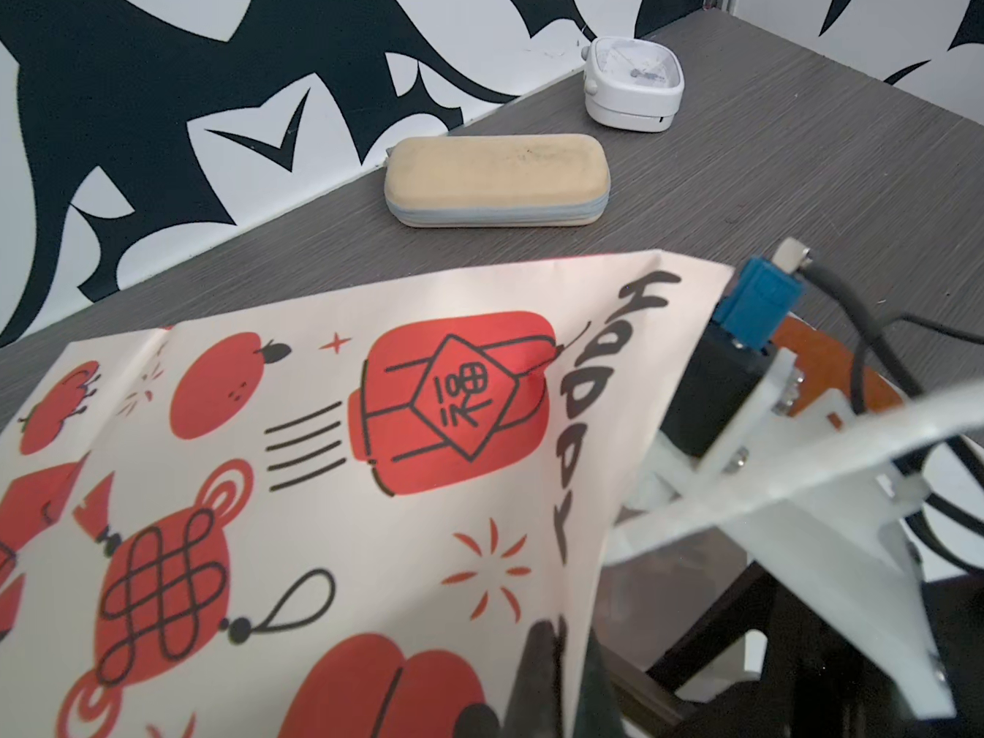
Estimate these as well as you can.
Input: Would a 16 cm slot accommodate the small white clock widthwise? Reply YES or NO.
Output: YES.
